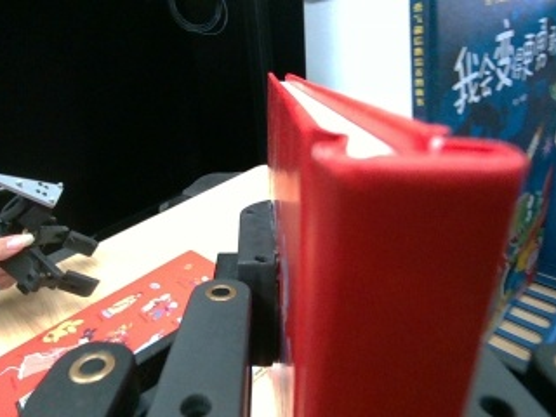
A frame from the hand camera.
Distance between the blue book at (492,70) and point (200,39) please ~154.0 cm.
Let me know the depth of the blue book at (492,70). ~23.2 cm.
Can you tell if point (58,324) is more than 20 cm away from the camera? Answer yes or no. Yes.
Pick the farther one: point (84,308) or point (200,39). Point (200,39).
Find the distance between point (226,209) and the camera. ~60.9 cm.
How far into the scene is point (0,80), counting from the camera? ~110.2 cm.
